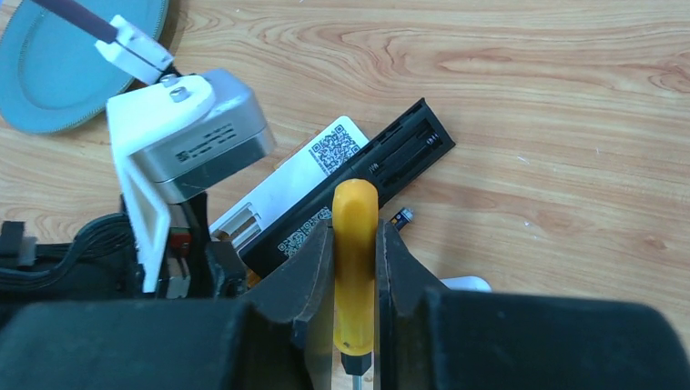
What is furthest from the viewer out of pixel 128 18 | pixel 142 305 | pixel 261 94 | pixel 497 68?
pixel 128 18

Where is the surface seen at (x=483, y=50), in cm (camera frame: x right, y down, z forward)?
(9.5, -9.9, 26.2)

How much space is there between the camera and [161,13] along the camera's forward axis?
1.138 feet

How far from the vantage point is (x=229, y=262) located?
143 mm

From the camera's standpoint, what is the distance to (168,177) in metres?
0.122

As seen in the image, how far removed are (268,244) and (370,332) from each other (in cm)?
11.0

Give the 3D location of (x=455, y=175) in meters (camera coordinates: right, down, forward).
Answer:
(0.070, -0.013, 0.247)

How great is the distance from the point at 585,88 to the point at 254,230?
0.749 feet

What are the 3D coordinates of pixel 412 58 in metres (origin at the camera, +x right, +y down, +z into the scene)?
(0.049, -0.098, 0.278)

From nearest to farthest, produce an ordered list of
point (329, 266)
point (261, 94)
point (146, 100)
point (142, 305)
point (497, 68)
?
point (142, 305) < point (329, 266) < point (146, 100) < point (497, 68) < point (261, 94)

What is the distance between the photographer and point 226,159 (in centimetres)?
12.9

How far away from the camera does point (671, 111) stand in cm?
21.6

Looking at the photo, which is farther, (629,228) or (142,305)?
(629,228)

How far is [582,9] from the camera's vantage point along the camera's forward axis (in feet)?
0.809

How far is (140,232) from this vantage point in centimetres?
12.6

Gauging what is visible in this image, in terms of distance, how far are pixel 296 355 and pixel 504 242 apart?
19.8 cm

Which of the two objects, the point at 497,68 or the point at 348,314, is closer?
the point at 348,314

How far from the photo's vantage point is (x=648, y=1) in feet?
0.770

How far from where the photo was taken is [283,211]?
0.833 feet

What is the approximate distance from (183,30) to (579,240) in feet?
1.203

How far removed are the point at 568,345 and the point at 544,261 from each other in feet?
0.690

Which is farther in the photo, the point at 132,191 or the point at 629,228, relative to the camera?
the point at 629,228

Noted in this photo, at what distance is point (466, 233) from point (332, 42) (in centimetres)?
18.0
